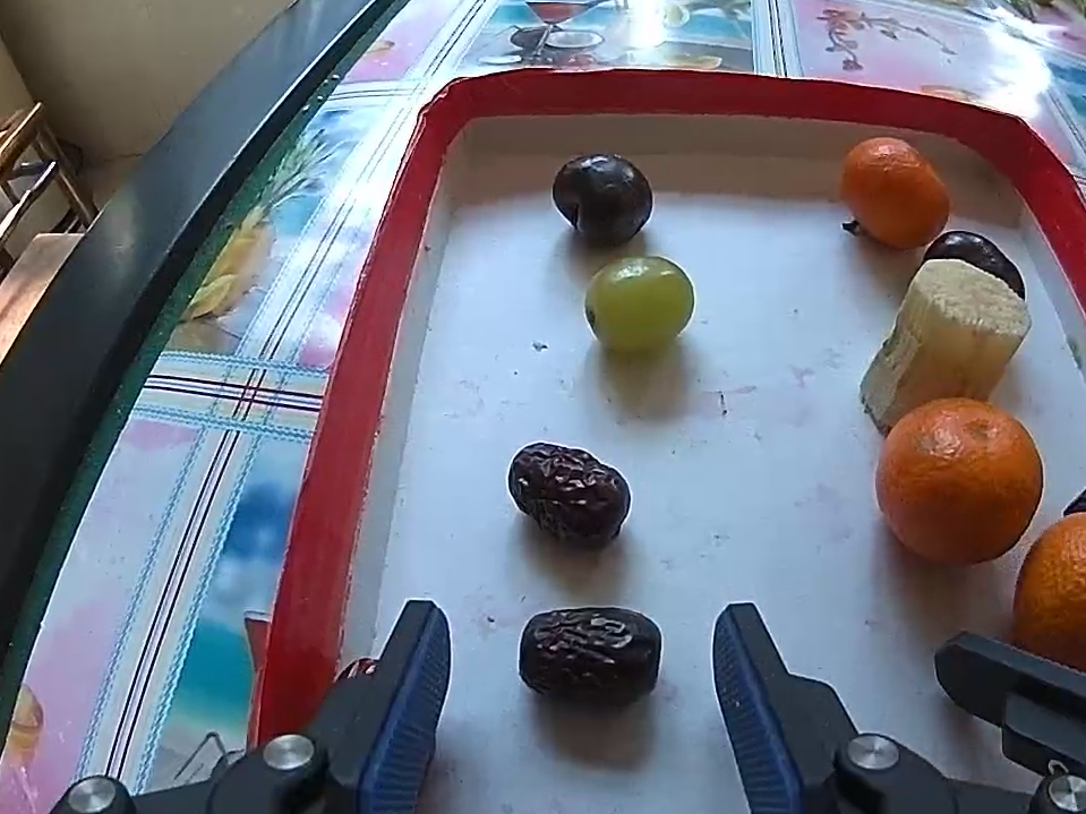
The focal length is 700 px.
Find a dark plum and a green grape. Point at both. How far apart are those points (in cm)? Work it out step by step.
Dark plum: at (601, 195), depth ≈ 17.6 cm
Green grape: at (641, 302), depth ≈ 15.6 cm
Gap across the image ≈ 3.4 cm
Depth gap = 17.6 − 15.6 = 2.0 cm
Distance = √(gap across the image² + depth gap²) = √(3.4² + 2.0²) = 3.9 cm
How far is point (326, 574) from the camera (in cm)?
12.6
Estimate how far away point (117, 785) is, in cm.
6.5
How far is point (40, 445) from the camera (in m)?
0.163
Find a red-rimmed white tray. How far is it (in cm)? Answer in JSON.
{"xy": [352, 399], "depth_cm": 14.3}
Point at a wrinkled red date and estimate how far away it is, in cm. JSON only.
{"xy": [590, 653], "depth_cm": 12.0}
